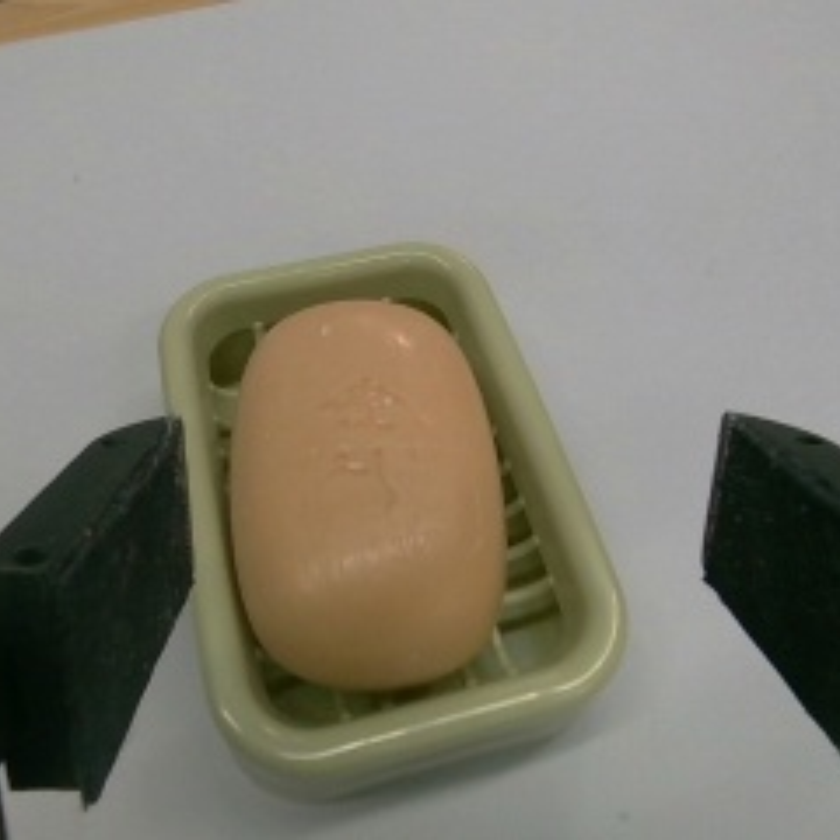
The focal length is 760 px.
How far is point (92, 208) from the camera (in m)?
0.25
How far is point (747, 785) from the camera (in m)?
0.16
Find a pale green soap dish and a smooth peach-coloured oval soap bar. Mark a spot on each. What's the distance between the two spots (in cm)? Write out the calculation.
Pale green soap dish: at (323, 743), depth ≈ 13.9 cm
Smooth peach-coloured oval soap bar: at (365, 481), depth ≈ 15.0 cm
Gap in the image plane ≈ 4.8 cm
Depth gap = 15.0 − 13.9 = 1.1 cm
Total distance = √(gap in the image plane² + depth gap²) = √(4.8² + 1.1²) = 4.9 cm
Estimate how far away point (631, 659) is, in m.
0.18
